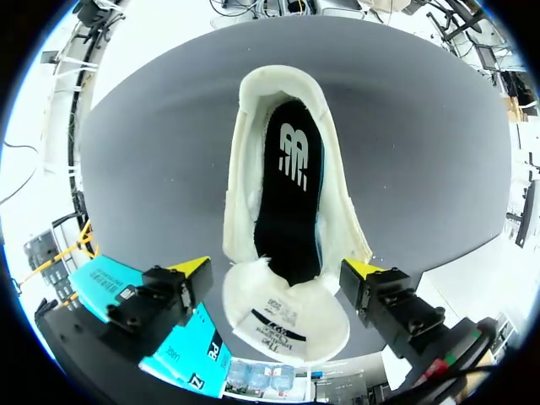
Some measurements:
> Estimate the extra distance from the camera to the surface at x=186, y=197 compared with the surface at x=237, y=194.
0.098 meters more distance.
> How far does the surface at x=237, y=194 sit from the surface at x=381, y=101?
It comes to 0.197 meters.
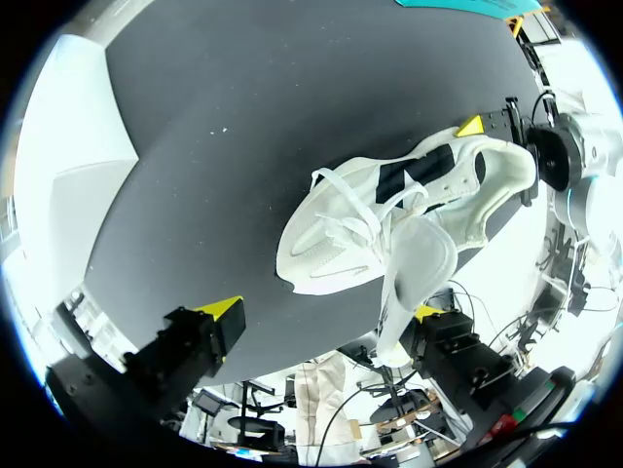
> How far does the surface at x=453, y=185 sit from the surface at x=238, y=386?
It comes to 2.021 meters.
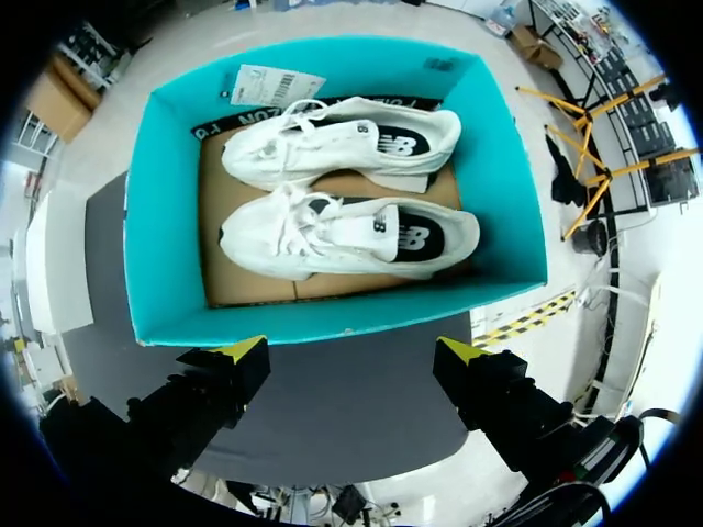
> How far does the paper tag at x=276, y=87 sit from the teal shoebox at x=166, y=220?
It comes to 0.210 meters.
